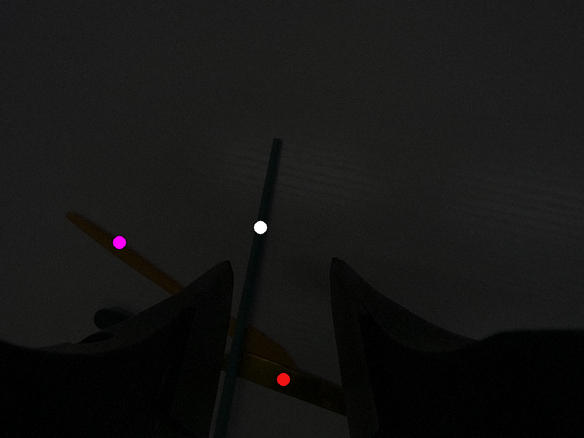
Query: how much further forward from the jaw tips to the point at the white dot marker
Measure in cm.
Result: 4.8 cm.
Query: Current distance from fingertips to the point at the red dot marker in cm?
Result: 9.1 cm.
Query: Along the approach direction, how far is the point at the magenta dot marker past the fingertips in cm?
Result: 5.8 cm.
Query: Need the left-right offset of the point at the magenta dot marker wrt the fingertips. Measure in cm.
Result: 10.7 cm to the left.
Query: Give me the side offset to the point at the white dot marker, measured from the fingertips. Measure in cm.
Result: 1.3 cm to the left.
